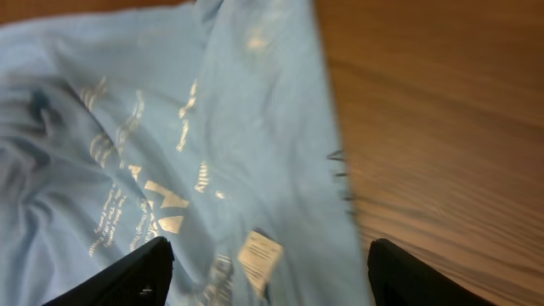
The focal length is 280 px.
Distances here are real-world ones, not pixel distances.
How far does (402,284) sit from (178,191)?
0.712 ft

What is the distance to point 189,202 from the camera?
9.76 inches

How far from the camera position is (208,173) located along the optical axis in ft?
0.822

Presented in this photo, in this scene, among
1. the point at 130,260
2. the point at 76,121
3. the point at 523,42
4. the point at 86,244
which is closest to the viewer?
the point at 130,260

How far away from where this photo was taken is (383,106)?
0.745 feet

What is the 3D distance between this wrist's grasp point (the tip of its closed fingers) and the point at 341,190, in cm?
13.6

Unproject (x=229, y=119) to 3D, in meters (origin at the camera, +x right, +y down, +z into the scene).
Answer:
(-0.038, -0.030, 0.260)

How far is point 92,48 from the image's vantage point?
13.10 inches

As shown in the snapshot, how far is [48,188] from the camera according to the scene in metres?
0.293

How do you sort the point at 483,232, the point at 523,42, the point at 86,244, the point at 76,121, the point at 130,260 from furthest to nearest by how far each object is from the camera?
the point at 76,121, the point at 86,244, the point at 523,42, the point at 483,232, the point at 130,260

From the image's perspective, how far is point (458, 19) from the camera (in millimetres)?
230

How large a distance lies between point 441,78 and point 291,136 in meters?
0.130

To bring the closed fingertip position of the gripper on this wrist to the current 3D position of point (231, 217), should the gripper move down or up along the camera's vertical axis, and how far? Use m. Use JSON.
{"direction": "down", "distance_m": 0.021}

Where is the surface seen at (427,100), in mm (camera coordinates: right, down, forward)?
(127, -41, 220)

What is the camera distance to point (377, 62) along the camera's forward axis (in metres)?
0.238

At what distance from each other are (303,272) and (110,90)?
0.908 ft

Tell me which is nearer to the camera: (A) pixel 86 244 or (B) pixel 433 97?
(B) pixel 433 97

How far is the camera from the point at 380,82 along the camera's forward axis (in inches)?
9.18

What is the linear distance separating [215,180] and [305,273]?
10.8cm

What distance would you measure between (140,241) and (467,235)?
0.863 feet

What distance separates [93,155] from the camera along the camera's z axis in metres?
0.289

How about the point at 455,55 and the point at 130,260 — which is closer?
the point at 130,260

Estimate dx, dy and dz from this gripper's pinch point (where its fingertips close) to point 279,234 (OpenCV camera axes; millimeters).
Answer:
(8, 31, 127)

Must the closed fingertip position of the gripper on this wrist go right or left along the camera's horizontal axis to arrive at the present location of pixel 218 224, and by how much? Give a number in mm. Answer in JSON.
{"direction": "left", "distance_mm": 43}

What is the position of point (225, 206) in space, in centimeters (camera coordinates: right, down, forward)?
(-3.8, 4.8, 23.9)

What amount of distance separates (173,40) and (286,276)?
0.265 metres
